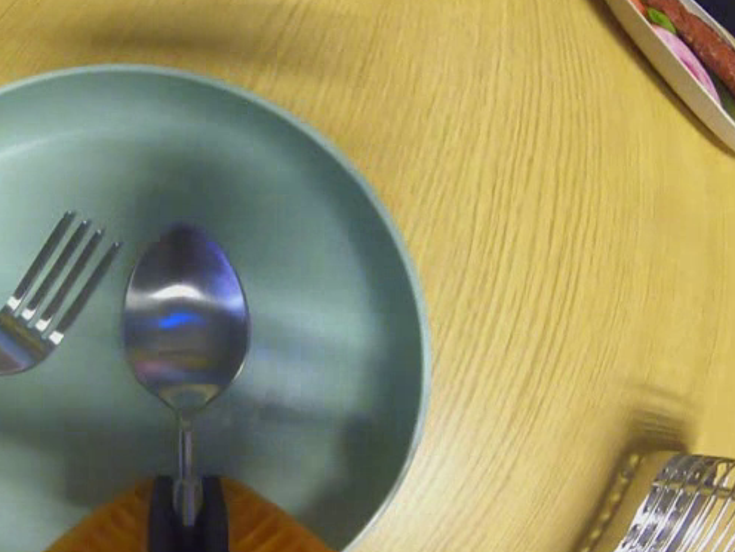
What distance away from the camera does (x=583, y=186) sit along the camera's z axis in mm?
214

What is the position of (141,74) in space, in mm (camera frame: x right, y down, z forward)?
(-68, -78, 135)

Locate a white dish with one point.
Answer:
(695,55)

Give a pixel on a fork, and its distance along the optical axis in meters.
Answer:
(5, 336), 0.129 meters

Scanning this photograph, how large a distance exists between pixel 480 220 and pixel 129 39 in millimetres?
172

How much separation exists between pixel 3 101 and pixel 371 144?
13.8 cm

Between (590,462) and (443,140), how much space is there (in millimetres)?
176

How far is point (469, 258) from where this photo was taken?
0.626ft

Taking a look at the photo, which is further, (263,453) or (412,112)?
(412,112)

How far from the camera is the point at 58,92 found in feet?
0.428

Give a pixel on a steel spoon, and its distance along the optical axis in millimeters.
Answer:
[184,315], 142 millimeters

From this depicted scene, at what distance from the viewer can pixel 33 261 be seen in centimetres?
13.8

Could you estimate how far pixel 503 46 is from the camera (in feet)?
0.723

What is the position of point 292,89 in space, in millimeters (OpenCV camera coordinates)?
(-25, -87, 184)

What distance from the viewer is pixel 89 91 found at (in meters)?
0.135

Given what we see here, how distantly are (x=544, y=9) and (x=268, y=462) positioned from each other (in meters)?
0.309

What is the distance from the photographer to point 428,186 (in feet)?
0.628

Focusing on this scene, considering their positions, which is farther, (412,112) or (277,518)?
(412,112)

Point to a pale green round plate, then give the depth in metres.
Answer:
(270, 187), 0.160 metres

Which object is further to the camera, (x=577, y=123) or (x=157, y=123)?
(x=577, y=123)

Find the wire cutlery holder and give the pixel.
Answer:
[695, 543]

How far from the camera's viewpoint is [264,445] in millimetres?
150
